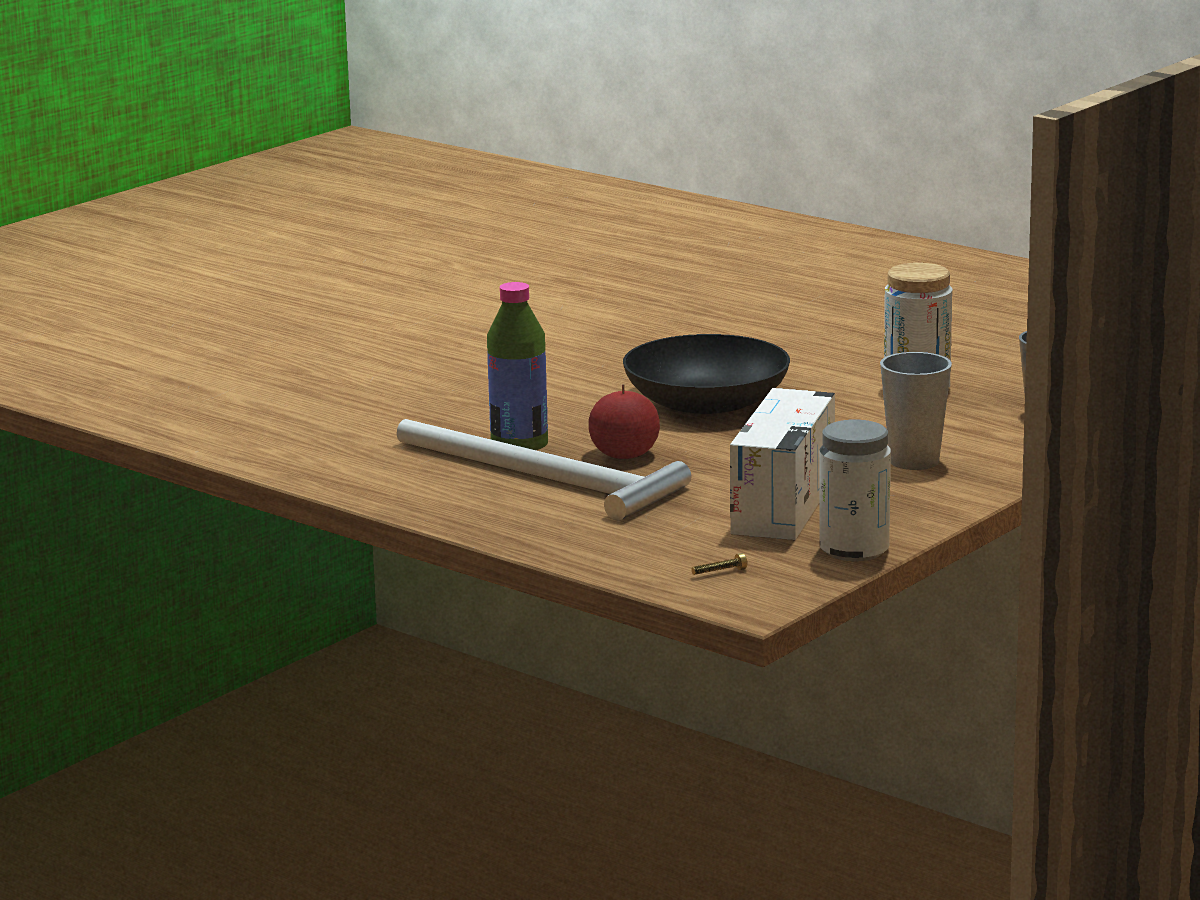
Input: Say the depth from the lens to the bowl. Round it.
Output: About 3.3 m.
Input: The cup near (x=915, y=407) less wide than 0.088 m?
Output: Yes.
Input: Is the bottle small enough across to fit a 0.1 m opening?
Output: Yes.
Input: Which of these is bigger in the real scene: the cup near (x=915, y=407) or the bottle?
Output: The bottle is bigger in reality.
